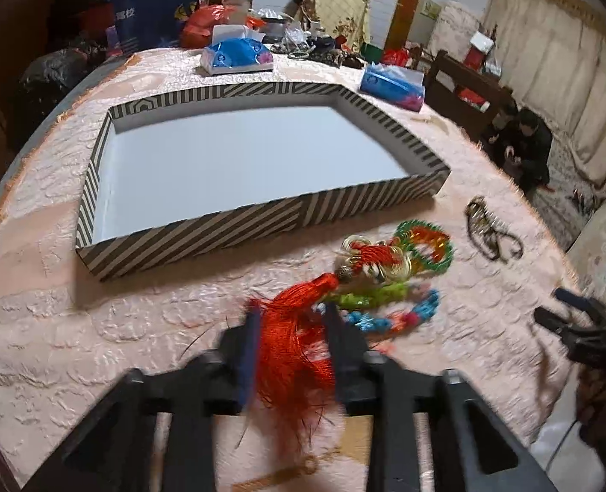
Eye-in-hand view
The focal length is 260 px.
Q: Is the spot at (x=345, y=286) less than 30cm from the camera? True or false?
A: True.
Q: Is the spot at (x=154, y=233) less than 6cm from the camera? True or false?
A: False.
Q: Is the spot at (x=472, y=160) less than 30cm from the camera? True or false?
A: False.
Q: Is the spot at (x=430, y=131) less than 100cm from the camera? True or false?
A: True.
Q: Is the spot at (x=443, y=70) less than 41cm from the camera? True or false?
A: False.
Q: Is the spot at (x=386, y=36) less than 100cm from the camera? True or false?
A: False.
